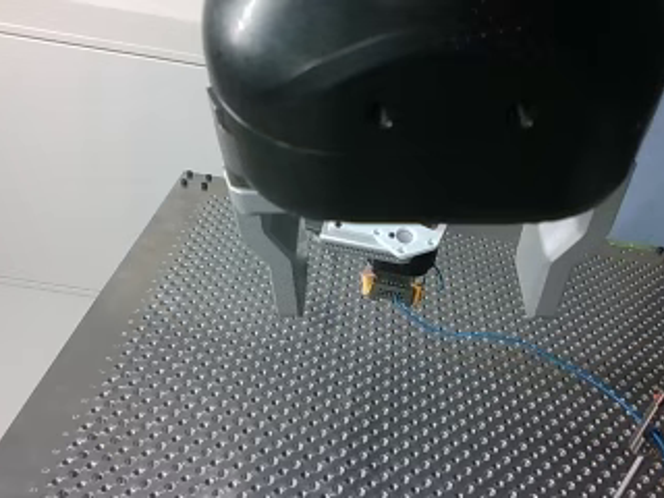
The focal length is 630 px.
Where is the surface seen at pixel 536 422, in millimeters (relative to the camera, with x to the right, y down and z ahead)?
(215, 182, 647)

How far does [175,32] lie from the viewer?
139.5 cm

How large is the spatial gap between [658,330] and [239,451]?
0.575 meters

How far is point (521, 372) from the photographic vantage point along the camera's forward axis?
0.711 metres

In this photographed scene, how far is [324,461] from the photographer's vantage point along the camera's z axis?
0.574 meters

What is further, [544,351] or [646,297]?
[646,297]

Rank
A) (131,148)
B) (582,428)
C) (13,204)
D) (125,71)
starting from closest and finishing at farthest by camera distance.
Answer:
(582,428) < (125,71) < (131,148) < (13,204)

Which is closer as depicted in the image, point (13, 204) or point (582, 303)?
point (582, 303)

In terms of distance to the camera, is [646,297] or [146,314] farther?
[646,297]

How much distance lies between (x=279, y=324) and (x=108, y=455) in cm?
23.7

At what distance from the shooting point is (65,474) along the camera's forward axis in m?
0.536

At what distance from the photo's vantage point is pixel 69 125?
59.88 inches

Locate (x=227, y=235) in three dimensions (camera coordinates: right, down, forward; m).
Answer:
(-0.144, -0.018, 0.878)

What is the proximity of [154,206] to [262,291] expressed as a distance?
36.81 inches

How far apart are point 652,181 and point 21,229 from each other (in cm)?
150.3

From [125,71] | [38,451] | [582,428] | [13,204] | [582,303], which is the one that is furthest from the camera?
[13,204]

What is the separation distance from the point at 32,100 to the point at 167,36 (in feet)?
1.172

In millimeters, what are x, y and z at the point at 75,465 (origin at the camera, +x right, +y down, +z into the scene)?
(-216, 183, 543)

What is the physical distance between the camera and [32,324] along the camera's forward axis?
168.7 cm

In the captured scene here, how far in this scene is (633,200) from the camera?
114.9cm

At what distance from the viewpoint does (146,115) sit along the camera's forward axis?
4.916 ft

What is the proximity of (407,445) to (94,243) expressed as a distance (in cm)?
131.8

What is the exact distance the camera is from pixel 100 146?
1547 millimetres
